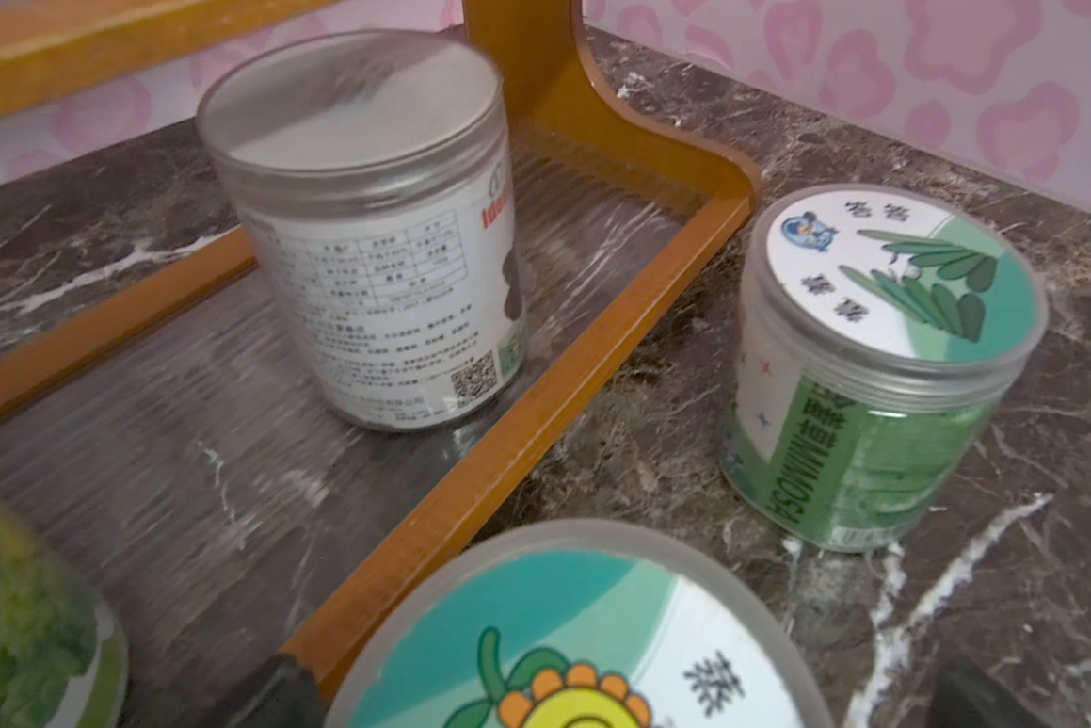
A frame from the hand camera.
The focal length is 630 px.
Find the true width of the leaf-sticker jar at 890,310. Answer: 3.0 inches
How much distance separates the camera from the leaf-sticker jar at 890,310? Answer: 6.7 inches
How long is the leaf-sticker jar at 890,310, measured along its longest visible side? Answer: 4.4 inches
